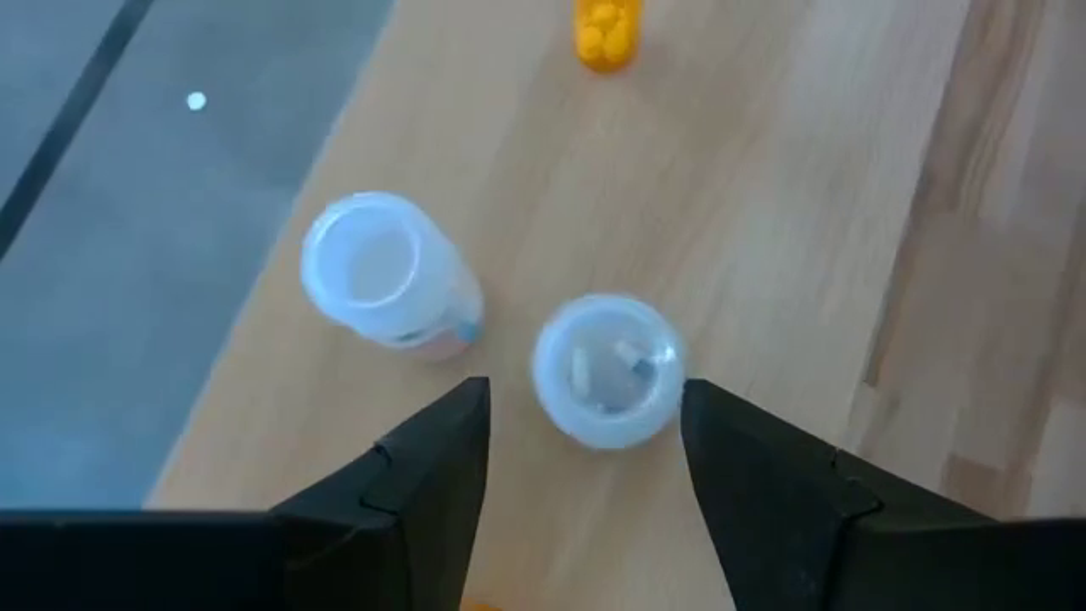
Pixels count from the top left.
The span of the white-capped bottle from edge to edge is 46 millimetres.
